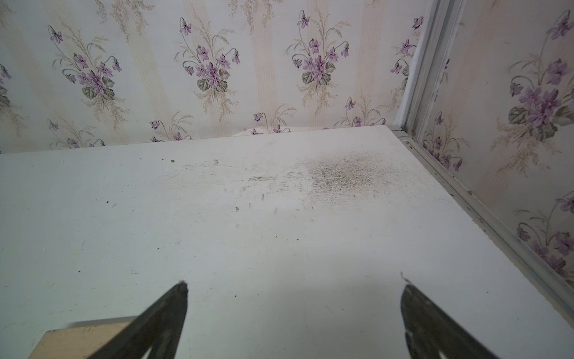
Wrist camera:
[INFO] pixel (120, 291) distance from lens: 22 cm
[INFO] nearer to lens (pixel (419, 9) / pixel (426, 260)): pixel (426, 260)
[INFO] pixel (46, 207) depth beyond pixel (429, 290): 11 cm
